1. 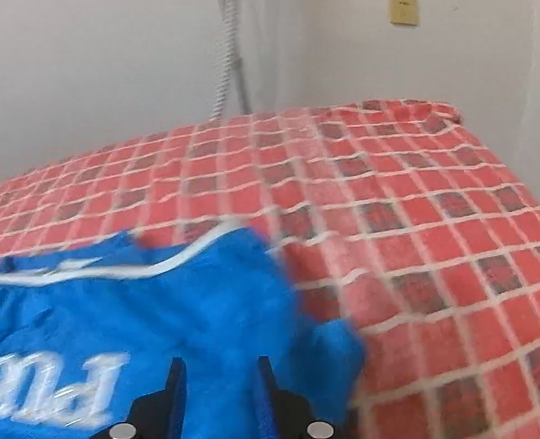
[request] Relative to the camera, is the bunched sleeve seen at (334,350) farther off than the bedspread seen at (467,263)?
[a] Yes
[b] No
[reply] b
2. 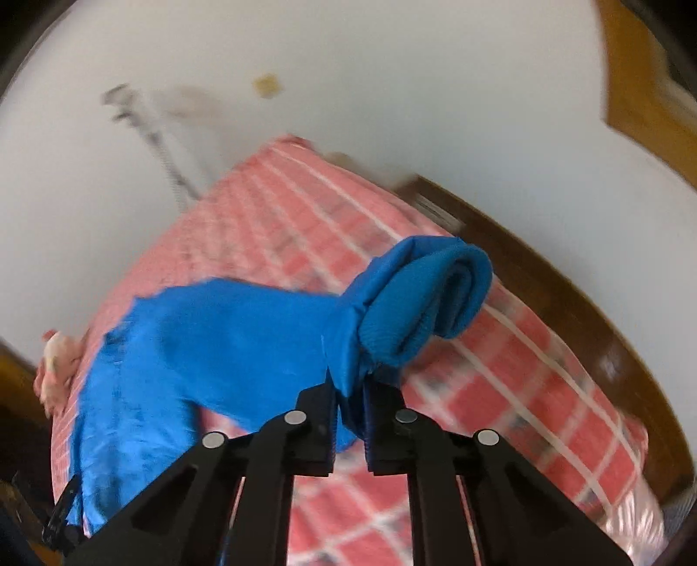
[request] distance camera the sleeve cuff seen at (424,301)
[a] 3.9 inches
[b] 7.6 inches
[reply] a
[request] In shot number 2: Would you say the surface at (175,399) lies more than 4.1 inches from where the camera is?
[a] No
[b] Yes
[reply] b
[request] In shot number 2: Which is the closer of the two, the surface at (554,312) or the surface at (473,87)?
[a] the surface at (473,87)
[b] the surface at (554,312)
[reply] a
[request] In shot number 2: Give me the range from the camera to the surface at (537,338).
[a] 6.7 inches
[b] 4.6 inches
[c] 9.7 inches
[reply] a
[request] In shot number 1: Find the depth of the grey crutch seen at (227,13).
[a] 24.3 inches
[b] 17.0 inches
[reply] a
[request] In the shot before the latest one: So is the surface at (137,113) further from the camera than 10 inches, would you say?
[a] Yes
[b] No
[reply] a
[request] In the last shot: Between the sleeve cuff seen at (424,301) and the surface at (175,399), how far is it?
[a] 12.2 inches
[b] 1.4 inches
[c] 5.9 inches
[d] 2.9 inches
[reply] a
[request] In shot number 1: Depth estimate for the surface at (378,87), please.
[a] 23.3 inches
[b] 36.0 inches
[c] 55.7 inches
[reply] b
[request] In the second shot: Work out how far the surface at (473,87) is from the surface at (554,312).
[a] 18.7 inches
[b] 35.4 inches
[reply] b
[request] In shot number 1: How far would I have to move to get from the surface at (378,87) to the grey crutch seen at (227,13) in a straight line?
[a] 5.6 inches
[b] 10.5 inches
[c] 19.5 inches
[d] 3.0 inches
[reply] c
